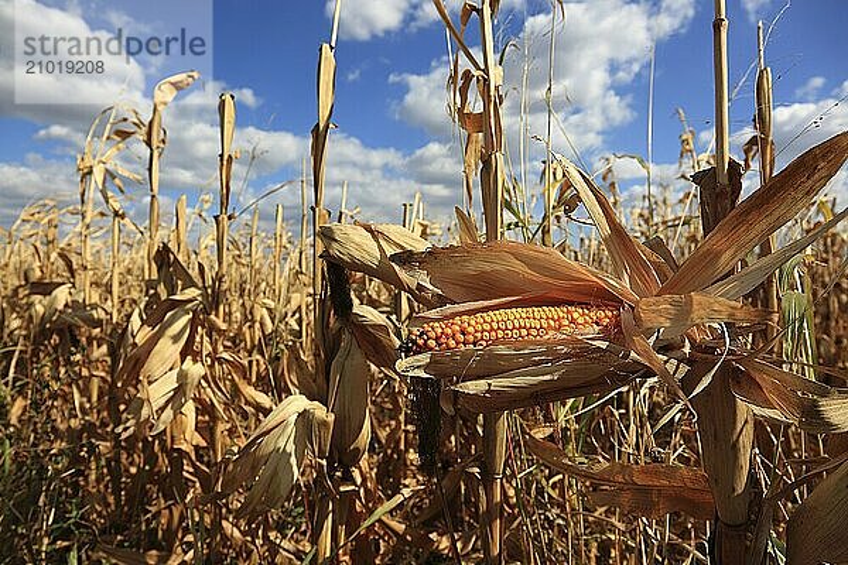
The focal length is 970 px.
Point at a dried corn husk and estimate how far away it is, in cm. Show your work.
Pixel: (635, 483)
Endpoints: (527, 448), (714, 504)
Size in pixels = √((714 − 527)² + (504 − 448)²) = 195 px
Actual size ≈ 17.4 cm
Depth = focal length × actual size / size in pixels = 970 × 17.4 / 195 = 86.6 cm
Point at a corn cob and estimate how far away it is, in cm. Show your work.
Pixel: (512, 326)
Endpoints: (402, 346), (616, 315)
Size in pixels = √((616 − 402)² + (346 − 315)²) = 216 px
Actual size ≈ 17.2 cm
Depth = focal length × actual size / size in pixels = 970 × 17.2 / 216 = 77.2 cm
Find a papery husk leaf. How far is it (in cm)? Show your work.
Pixel: (510, 273)
Endpoints: (392, 259), (635, 295)
Size in pixels = √((635 − 392)² + (295 − 259)²) = 246 px
Actual size ≈ 20.9 cm
Depth = focal length × actual size / size in pixels = 970 × 20.9 / 246 = 82.4 cm
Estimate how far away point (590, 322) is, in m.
0.774
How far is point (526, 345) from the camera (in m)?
0.750
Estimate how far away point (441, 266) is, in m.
0.837
